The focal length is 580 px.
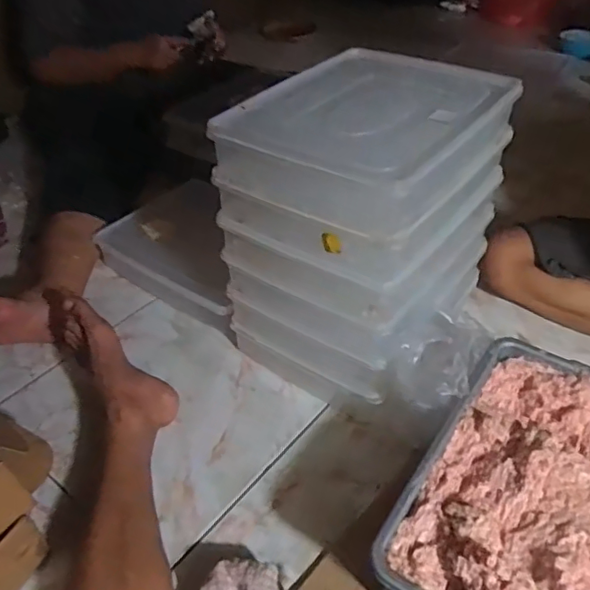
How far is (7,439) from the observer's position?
0.612 metres

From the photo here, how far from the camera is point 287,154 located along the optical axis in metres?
0.674

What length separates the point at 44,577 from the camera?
2.160ft

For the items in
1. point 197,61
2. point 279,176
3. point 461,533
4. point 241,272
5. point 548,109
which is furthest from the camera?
point 548,109

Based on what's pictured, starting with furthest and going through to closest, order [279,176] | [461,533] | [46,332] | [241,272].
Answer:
[46,332], [241,272], [279,176], [461,533]

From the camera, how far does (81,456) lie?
774mm

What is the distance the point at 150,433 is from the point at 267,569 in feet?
0.773

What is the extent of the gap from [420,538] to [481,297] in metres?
0.555

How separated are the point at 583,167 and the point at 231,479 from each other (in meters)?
1.526

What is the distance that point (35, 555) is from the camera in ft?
2.111

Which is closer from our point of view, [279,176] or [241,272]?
[279,176]

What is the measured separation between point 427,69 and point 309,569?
2.242ft

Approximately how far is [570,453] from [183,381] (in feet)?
1.762

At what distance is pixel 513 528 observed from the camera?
0.594 meters

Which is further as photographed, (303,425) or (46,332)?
(46,332)

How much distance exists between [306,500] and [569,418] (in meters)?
0.346

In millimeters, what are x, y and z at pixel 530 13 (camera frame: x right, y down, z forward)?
(862, -1031, 2113)

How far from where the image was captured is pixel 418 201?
641mm

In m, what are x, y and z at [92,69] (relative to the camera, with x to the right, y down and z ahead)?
(-0.550, -0.612, 1.567)

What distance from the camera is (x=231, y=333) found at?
938 mm

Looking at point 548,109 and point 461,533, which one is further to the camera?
point 548,109

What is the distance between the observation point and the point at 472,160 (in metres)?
0.715

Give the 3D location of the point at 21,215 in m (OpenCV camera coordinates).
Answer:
(-0.606, -0.176, 1.280)
